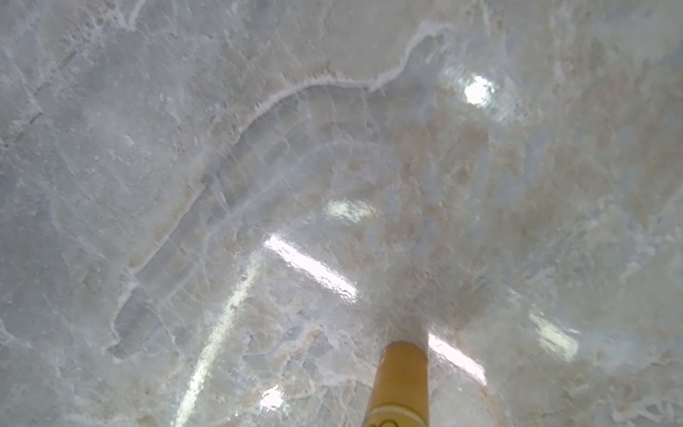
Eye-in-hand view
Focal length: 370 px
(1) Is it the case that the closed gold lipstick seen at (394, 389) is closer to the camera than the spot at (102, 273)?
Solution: Yes.
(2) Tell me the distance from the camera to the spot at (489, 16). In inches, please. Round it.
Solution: 4
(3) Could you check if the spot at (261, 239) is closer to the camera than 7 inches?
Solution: Yes.
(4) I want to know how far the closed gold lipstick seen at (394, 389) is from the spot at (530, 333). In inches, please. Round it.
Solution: 2
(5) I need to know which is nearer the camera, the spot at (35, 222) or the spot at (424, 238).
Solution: spot at (424, 238)
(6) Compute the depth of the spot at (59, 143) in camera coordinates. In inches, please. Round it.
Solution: 6
